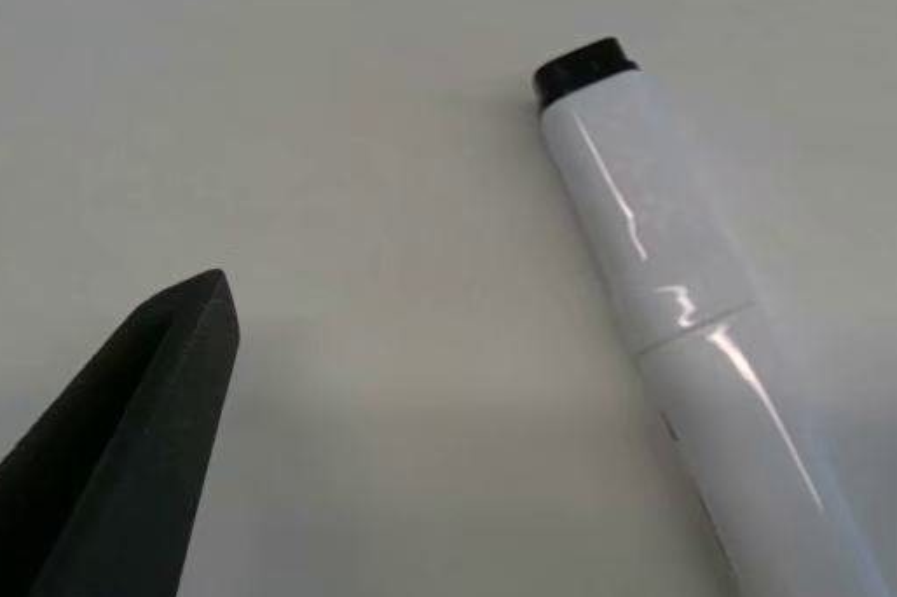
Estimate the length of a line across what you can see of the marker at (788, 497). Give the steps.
Physical size ≈ 1.6 cm
Edges: (713, 531), (832, 478)
Size in the image = √((832 - 713)² + (531 - 478)²) = 130 px
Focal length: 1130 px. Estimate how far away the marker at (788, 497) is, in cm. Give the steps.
Depth = focal length · physical size / size in the image = 1130 · 1.6 / 130 = 13.9 cm
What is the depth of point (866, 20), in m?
0.15
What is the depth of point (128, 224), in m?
0.14
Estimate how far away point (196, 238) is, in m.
0.14
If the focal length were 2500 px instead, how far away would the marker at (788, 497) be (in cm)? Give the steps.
Depth = focal length · physical size / size in the image = 2500 · 1.6 / 130 = 30.8 cm
